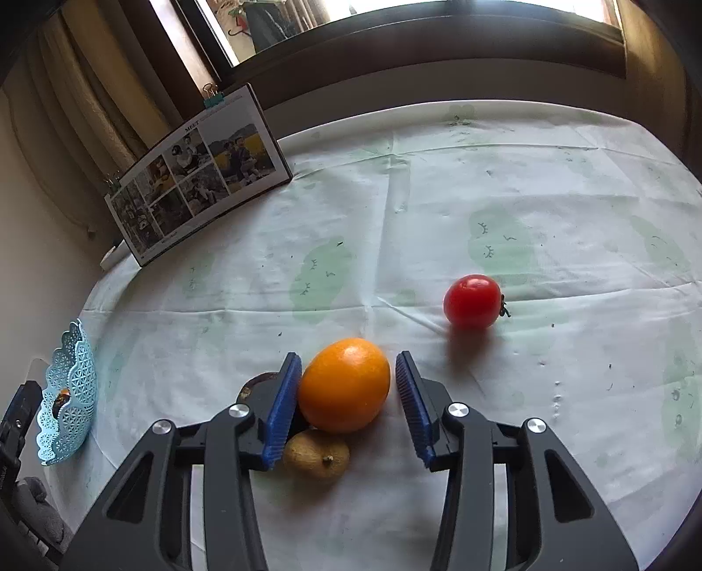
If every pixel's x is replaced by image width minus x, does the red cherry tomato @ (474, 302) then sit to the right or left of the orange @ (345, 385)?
left
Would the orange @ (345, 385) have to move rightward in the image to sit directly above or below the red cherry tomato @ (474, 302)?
yes
